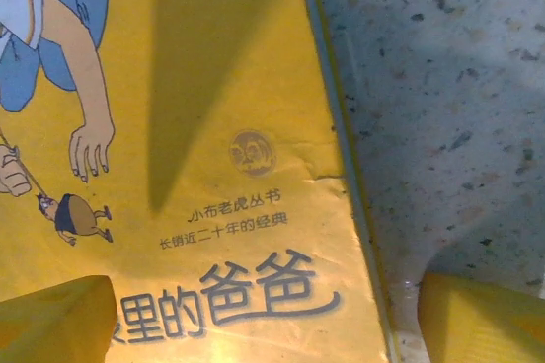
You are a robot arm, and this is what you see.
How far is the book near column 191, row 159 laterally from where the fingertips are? Left 0.7 in.
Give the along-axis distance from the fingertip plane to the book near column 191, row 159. 0.3 in.
